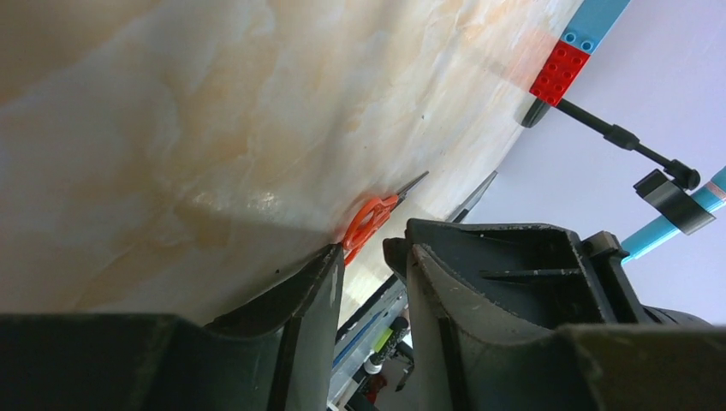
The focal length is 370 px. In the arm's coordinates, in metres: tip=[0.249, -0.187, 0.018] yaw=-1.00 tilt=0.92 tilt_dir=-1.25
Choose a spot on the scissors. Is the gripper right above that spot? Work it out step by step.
Scissors: pixel (371, 217)
Going straight down, the gripper lands at: (348, 238)
Offset right in the picture ≈ 0.016 m
Offset up in the picture ≈ -0.005 m (as if seen from straight overhead; perspective puts the point's pixel above the landing spot)
Picture right, in the arm's axes = (cos(yaw), sin(yaw)) = (cos(-1.00), sin(-1.00)) = (0.540, -0.841)
Picture up, in the arm's axes = (-sin(yaw), cos(yaw)) = (0.841, 0.540)
Move = offset right · picture right + offset up · picture up = 0.016 · (0.540, -0.841) + (-0.005) · (0.841, 0.540) = (0.004, -0.016) m
Target = tip + move = (0.249, -0.187) + (0.004, -0.016) = (0.253, -0.203) m
Length of the move = √(0.004² + (-0.016)²) = 0.016 m
Lined up (within 0.02 m)? 0.016 < 0.02, so yes
